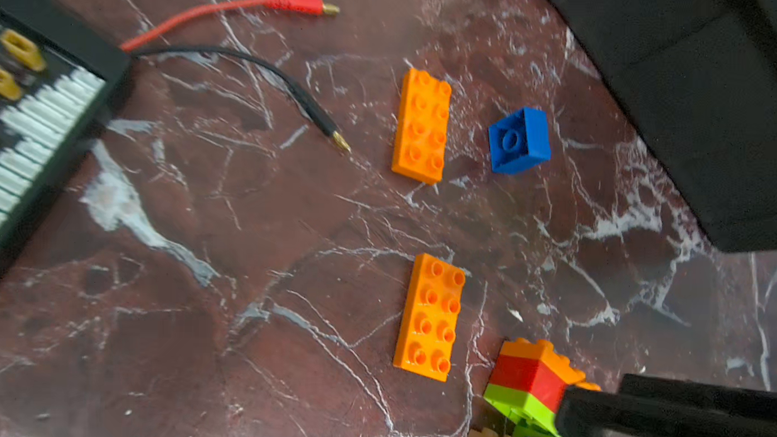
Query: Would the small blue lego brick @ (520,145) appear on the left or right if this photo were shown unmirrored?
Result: Right
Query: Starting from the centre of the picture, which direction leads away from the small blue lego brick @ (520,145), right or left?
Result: Left
